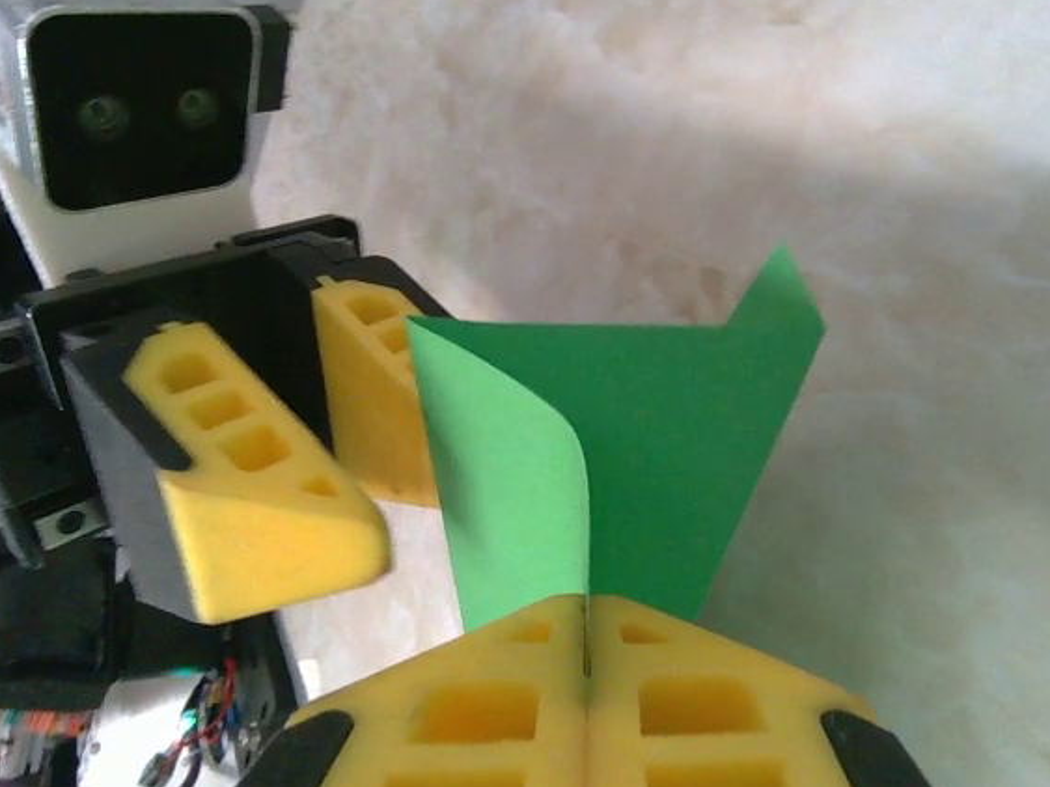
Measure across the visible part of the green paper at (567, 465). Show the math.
True span ≈ 7.1 cm
Endpoints: (438, 489), (780, 427)
Span in the image = √((780 - 438)² + (489 - 427)²) = 348 px
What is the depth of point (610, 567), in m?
0.13
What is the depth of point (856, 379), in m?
0.16
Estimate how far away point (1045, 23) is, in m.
0.14
